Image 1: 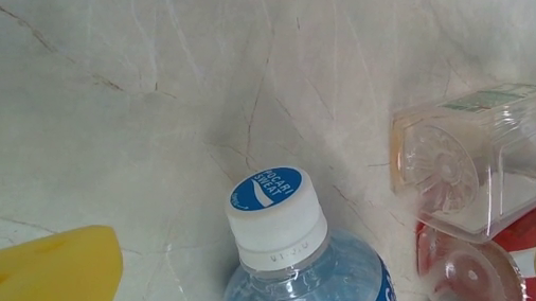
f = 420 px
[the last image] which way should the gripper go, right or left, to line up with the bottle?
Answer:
Right.
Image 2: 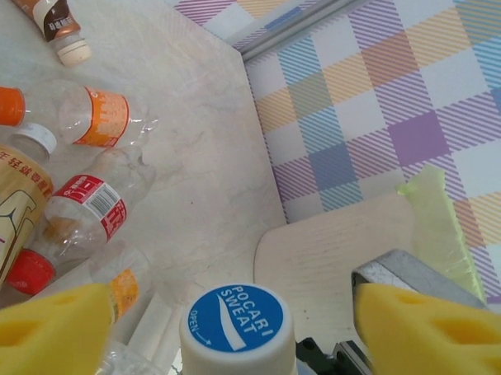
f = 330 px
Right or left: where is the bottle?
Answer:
Left.
